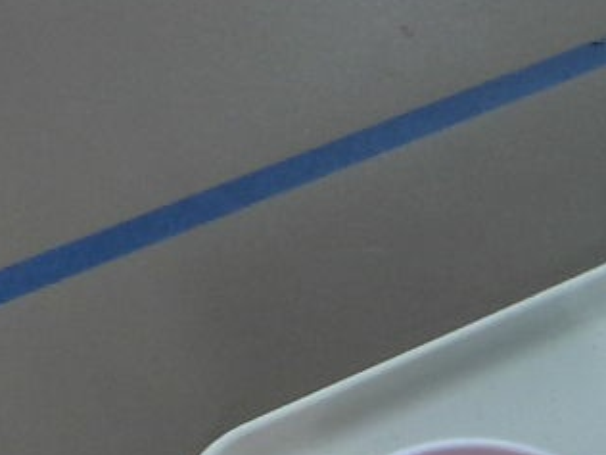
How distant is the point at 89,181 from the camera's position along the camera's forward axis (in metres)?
0.27

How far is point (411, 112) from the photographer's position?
0.29 m

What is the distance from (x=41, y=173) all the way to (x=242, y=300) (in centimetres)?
7.2

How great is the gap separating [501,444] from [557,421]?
0.08 metres

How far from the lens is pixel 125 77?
0.28 metres

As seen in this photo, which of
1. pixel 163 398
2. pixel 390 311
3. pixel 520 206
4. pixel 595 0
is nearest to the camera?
pixel 163 398

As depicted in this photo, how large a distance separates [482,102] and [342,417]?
11.7 centimetres

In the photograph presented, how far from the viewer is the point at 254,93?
287 mm

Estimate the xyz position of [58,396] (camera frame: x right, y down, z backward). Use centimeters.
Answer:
(-6.7, 4.6, -24.1)

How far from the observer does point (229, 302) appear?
259 mm

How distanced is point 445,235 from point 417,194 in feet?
0.05

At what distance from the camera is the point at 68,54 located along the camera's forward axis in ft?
0.92

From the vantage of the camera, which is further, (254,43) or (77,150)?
(254,43)

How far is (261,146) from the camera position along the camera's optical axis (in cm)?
28.0

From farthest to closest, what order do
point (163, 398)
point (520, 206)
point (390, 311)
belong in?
point (520, 206) → point (390, 311) → point (163, 398)

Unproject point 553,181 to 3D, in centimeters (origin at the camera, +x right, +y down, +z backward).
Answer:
(7.9, -1.5, -29.3)

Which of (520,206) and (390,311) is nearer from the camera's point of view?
(390,311)

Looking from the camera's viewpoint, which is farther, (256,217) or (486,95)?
(486,95)

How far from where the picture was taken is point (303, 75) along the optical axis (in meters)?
0.29

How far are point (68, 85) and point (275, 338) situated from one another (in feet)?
0.34

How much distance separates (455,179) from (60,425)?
141mm

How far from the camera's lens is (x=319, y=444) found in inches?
9.69

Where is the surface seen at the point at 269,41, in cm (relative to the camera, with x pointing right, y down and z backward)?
(-1.1, -6.2, -29.6)
